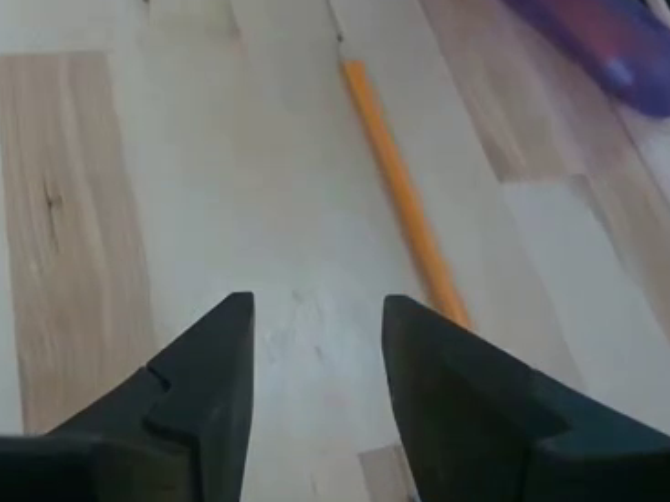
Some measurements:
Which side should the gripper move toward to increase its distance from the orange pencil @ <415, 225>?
left
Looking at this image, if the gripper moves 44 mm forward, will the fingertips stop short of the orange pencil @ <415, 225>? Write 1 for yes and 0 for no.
1
